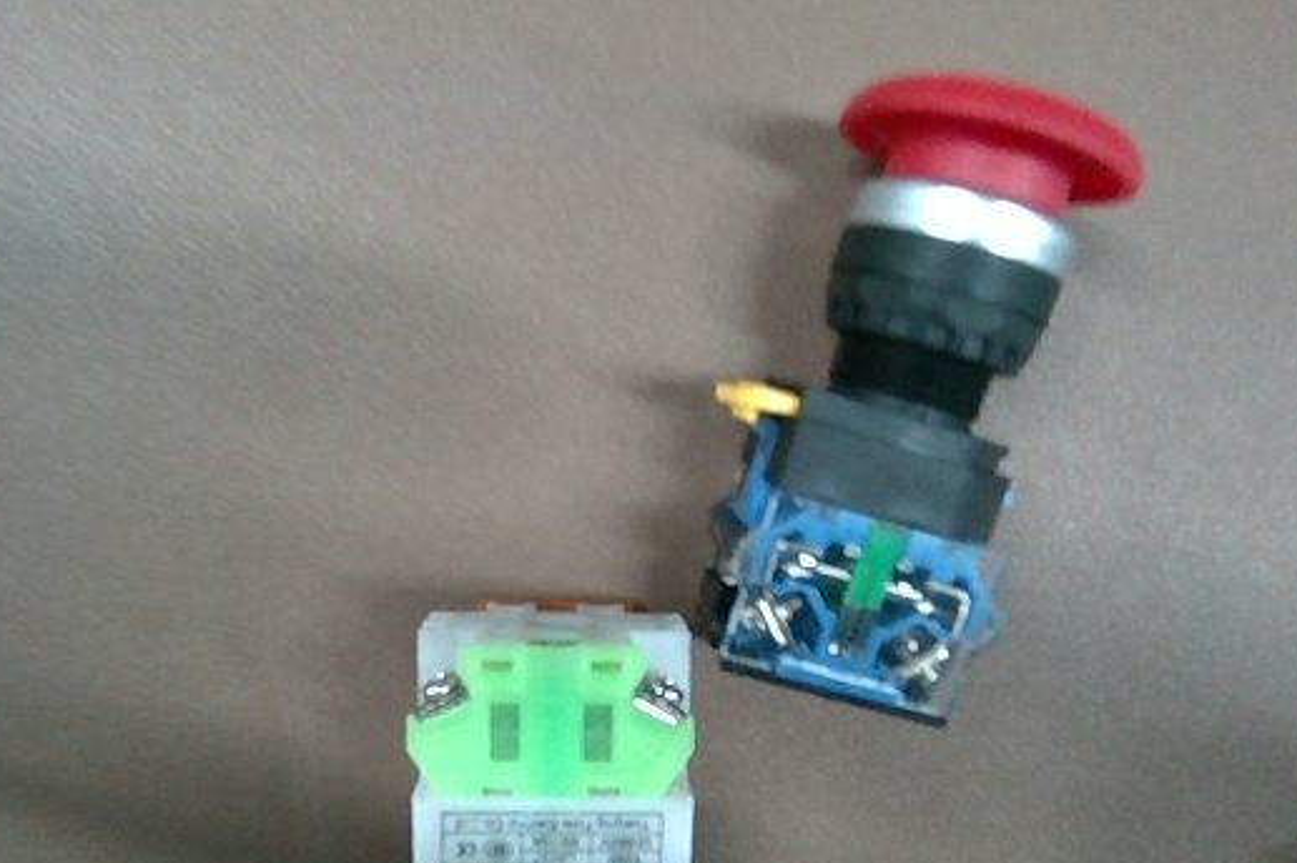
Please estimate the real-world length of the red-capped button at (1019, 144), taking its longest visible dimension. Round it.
Approximately 0.04 m
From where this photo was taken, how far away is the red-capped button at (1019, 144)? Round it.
Approximately 0.11 m
